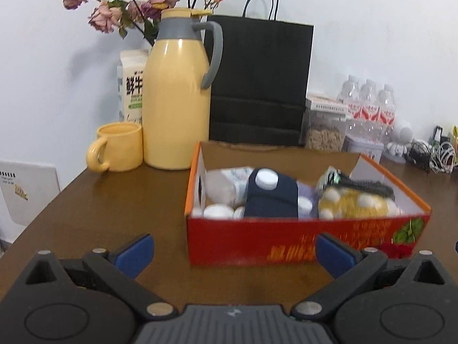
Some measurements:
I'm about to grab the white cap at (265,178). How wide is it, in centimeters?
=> Around 2.9 cm across.
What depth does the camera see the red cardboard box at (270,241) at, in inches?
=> Roughly 10.0 in from the viewpoint.
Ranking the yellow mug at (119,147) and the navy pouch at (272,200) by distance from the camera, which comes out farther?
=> The yellow mug is further.
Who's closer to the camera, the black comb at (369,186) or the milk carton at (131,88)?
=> The black comb is closer to the camera.
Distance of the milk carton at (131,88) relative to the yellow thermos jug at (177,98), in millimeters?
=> ~149 mm
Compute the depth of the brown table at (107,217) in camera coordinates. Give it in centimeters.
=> 33.0 cm or so.
